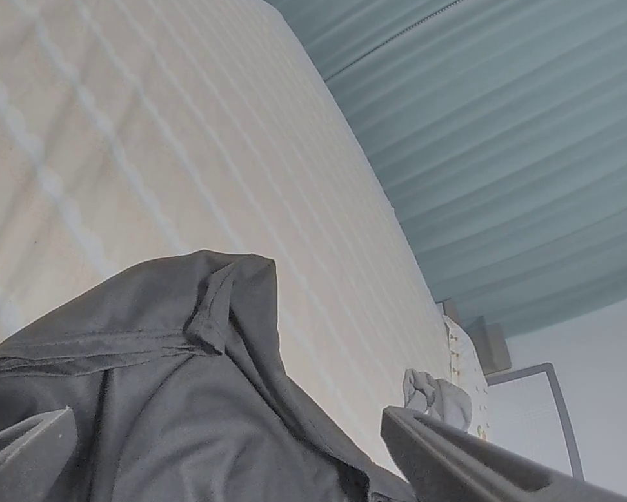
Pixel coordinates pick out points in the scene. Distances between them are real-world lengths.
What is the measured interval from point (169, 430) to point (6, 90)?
279 mm

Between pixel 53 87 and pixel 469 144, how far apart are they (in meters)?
1.606

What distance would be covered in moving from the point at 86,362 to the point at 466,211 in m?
1.716

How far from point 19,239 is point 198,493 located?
0.716ft

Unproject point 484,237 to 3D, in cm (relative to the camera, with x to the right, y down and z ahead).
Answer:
(85.9, -6.5, 165.0)

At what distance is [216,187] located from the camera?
1.160ft

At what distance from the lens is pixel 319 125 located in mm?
858

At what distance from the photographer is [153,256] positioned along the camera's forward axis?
24.5 centimetres

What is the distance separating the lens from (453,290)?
1866 mm

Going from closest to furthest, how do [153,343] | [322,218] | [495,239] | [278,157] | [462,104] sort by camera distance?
[153,343] < [278,157] < [322,218] < [462,104] < [495,239]

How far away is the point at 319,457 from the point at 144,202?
1.071ft

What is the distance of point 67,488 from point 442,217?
5.683ft

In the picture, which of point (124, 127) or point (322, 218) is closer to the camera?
point (124, 127)

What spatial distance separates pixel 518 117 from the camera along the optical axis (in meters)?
1.366

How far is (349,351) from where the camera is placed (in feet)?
1.680

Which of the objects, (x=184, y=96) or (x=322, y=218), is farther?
(x=322, y=218)

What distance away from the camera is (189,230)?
0.959 feet

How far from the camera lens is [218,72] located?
1.513 feet

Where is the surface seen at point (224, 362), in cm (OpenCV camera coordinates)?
(-7.3, 9.6, 27.2)

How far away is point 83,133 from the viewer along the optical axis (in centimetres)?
21.6

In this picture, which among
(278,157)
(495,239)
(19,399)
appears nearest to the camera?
(19,399)

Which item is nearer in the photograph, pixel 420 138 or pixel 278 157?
pixel 278 157

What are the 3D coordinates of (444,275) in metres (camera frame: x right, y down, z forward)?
(0.703, 0.129, 1.796)
